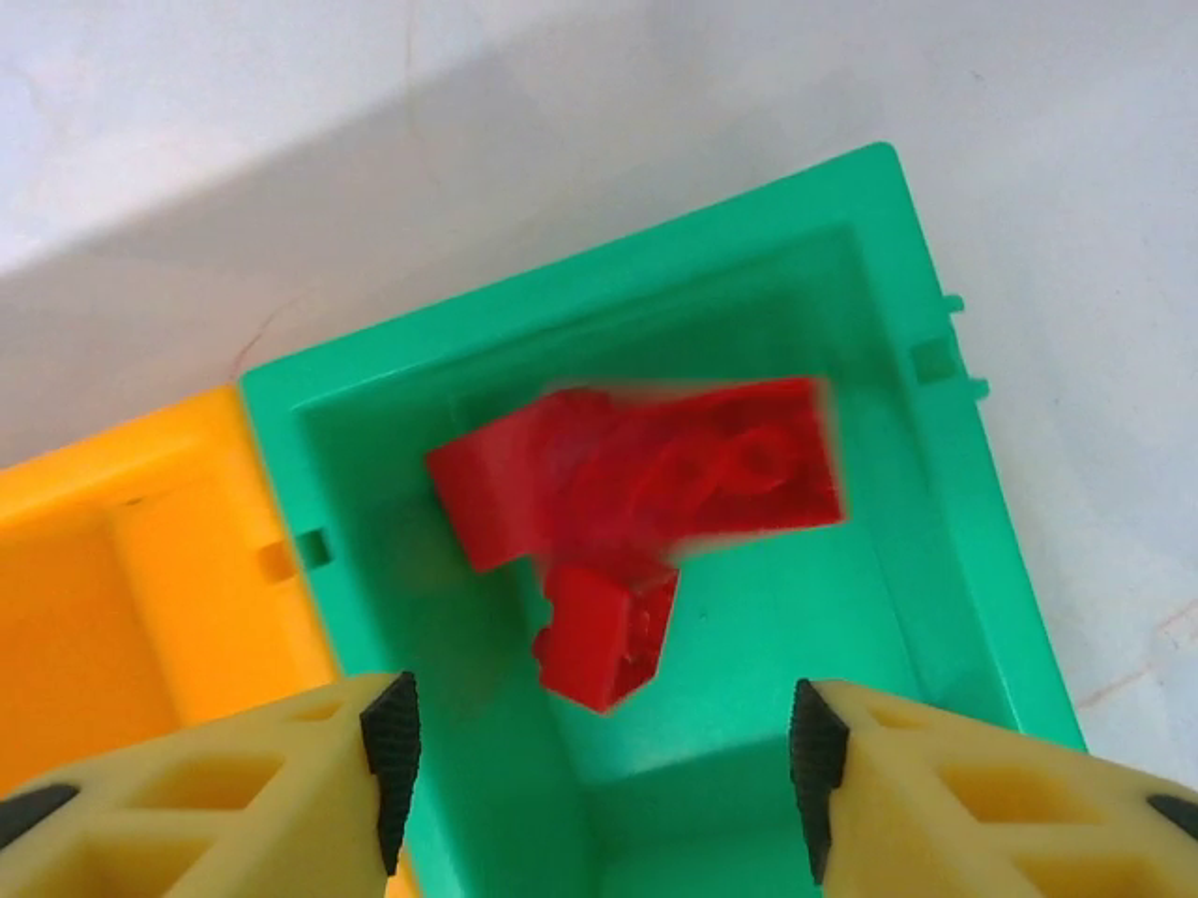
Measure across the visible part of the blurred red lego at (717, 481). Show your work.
Real size ≈ 7.5 cm
Endpoints: (536, 572), (828, 426)
Size in pixels = √((828 − 536)² + (572 − 426)²) = 326 px
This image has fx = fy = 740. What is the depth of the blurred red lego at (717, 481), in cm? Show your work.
Distance from the camera = focal length × real size ÷ size in pixels = 740 × 7.5 ÷ 326 = 17.0 cm
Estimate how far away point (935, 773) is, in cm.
6.8
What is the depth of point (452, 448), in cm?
17.2
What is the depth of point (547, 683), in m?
0.176
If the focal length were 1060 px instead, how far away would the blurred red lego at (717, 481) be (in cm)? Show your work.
Distance from the camera = focal length × real size ÷ size in pixels = 1060 × 7.5 ÷ 326 = 24.4 cm
